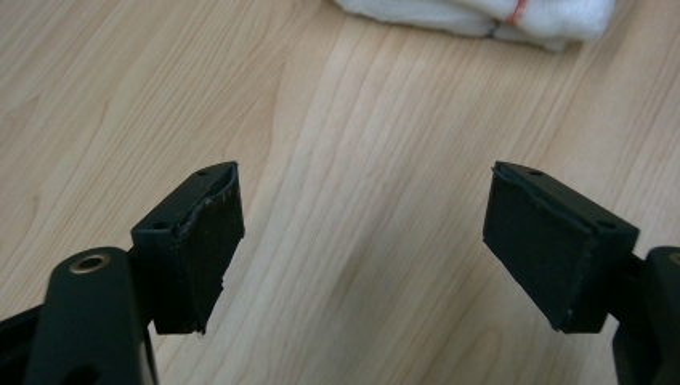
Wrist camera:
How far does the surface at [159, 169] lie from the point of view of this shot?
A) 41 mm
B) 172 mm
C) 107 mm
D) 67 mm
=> B)
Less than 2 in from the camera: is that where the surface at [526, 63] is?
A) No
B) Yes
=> A)
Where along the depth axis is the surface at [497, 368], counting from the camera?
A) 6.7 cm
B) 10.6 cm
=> B)
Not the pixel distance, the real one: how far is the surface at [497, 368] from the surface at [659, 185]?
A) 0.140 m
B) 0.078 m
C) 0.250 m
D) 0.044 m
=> B)
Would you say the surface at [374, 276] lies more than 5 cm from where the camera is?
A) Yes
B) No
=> A)
